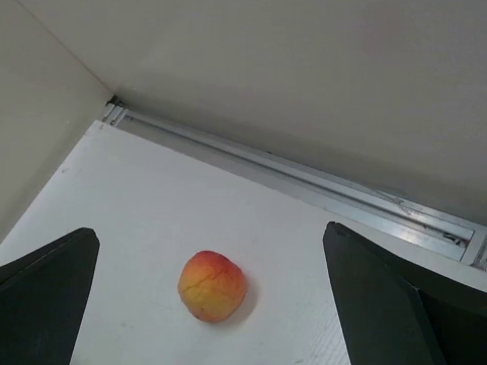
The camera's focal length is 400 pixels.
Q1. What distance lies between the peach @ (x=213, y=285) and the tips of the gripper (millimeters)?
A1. 235 millimeters.

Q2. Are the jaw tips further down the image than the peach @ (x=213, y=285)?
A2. No.

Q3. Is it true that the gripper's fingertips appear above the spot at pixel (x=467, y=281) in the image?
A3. Yes.

